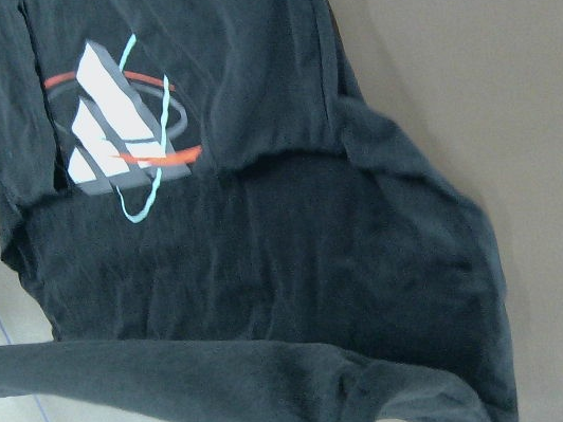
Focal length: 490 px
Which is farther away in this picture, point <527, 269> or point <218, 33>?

My answer is point <218, 33>.

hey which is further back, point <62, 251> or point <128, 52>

It would be point <62, 251>.

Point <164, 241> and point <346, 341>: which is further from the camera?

It's point <164, 241>.

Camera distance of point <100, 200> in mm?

Its depth is about 460 mm.

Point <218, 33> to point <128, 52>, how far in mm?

87 mm

